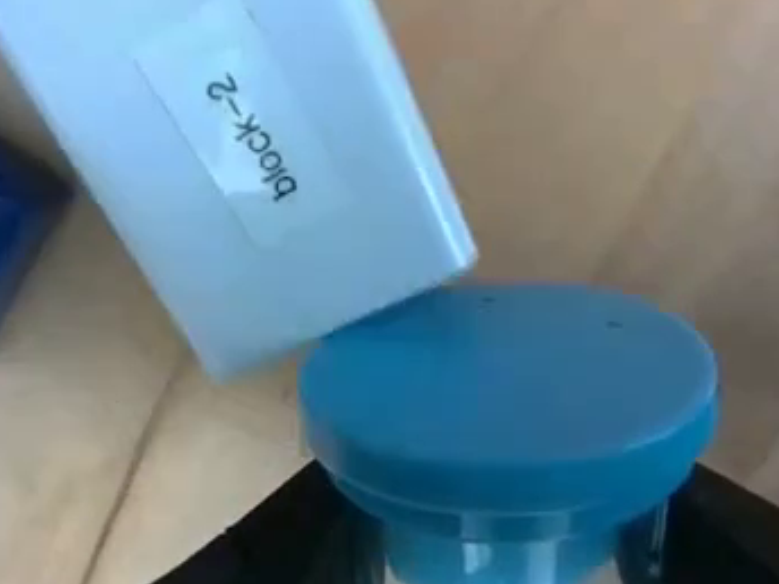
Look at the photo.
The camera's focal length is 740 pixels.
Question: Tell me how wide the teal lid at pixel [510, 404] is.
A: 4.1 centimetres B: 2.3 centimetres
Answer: A

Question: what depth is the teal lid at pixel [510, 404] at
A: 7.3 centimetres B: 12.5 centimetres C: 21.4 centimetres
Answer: A

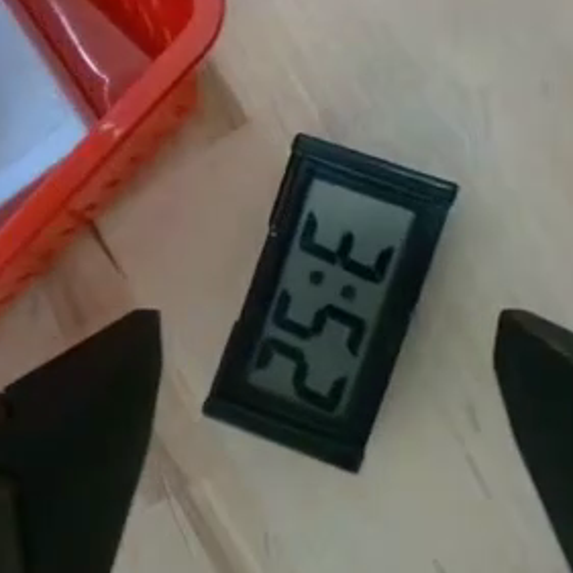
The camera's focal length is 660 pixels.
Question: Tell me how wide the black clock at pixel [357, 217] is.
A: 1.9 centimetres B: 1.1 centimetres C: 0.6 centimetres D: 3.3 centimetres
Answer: D

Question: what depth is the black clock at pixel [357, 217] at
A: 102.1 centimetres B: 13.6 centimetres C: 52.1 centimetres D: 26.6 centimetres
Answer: B

